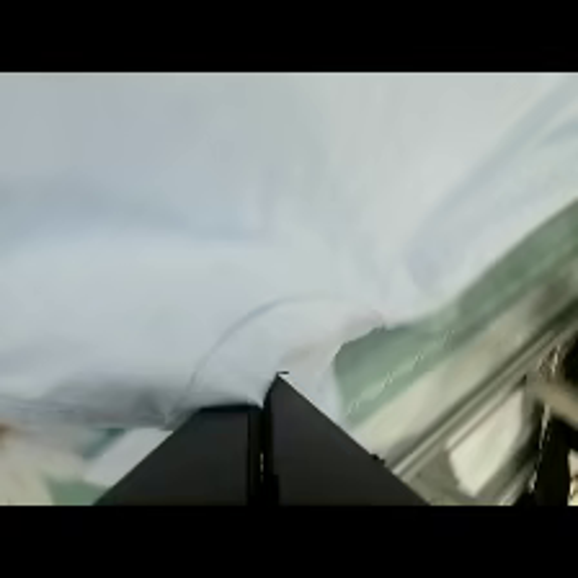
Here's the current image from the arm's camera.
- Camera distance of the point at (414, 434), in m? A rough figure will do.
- about 0.46 m
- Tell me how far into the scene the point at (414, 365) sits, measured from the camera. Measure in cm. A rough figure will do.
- about 43 cm
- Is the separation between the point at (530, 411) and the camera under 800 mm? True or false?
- true
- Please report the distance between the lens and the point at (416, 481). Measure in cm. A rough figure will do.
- about 44 cm
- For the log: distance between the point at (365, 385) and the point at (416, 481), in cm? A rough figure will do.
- about 10 cm
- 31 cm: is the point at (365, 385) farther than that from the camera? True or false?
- true
